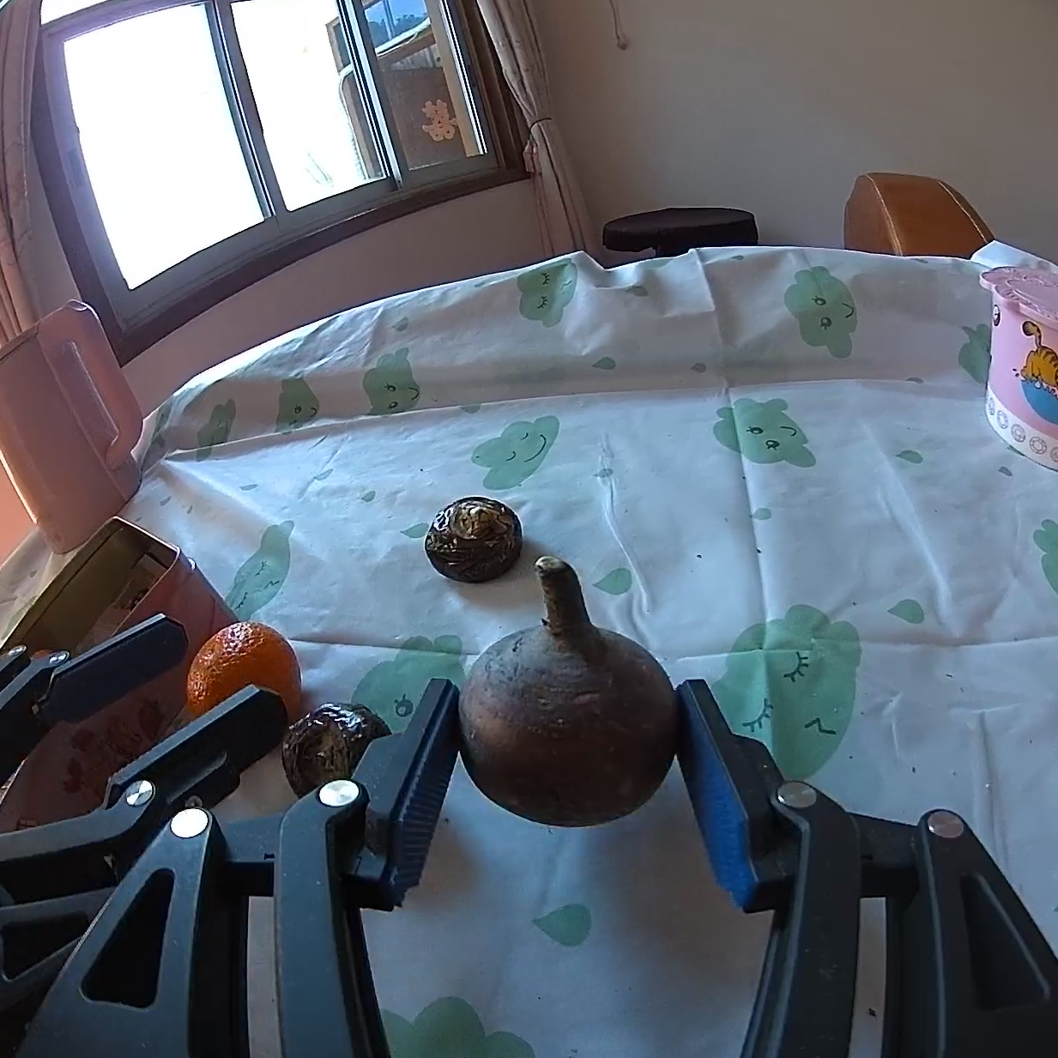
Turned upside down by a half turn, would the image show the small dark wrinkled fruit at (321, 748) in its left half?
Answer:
no
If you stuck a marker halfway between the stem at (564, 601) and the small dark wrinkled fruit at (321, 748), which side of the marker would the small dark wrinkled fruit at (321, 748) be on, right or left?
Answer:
left
